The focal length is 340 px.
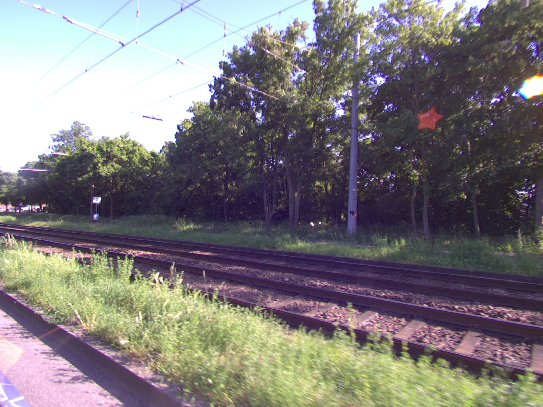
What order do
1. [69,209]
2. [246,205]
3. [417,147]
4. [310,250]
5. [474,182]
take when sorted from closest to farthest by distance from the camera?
1. [310,250]
2. [474,182]
3. [417,147]
4. [246,205]
5. [69,209]

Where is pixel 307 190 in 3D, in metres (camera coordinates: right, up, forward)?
(2.83, 1.01, 26.93)

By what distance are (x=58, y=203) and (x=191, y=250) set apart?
2419 inches

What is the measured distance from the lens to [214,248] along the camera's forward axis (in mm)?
13319

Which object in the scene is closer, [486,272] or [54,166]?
[486,272]

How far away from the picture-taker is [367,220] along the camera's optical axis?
969 inches

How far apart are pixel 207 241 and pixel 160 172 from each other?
1277 inches

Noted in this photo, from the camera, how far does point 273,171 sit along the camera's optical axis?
916 inches

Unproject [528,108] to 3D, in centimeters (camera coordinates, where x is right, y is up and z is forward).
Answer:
(922, 333, 1254)

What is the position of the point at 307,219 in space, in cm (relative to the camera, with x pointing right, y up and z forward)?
(303, -136, 2914)

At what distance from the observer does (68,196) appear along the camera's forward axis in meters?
54.2

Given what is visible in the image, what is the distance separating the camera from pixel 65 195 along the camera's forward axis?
53773 millimetres

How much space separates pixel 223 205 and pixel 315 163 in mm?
13288

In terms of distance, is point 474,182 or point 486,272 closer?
point 486,272

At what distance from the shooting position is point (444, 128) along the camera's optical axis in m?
18.8

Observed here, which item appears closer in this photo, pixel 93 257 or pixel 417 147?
pixel 93 257

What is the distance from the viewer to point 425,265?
341 inches

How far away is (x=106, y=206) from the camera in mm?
53739

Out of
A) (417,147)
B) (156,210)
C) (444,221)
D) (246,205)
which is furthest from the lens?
(156,210)

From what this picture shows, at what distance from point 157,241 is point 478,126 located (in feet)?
48.7

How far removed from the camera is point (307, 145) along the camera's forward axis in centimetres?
2139

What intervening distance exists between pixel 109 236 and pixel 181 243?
22.4 feet

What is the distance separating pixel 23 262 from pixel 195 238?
830cm
